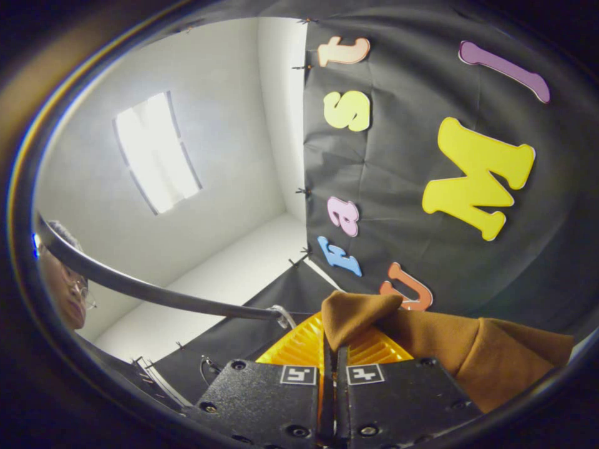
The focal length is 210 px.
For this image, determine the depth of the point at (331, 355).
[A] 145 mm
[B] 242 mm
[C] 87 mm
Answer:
[C]
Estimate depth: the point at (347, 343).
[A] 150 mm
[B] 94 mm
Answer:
[B]
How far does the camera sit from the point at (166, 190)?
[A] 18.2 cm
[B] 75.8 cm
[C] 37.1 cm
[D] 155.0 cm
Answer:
[D]
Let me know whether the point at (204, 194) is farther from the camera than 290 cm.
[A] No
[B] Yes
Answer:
[A]
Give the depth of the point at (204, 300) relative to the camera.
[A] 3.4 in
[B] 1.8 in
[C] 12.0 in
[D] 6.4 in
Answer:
[D]
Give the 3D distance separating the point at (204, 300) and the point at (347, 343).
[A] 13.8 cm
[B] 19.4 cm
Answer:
[A]
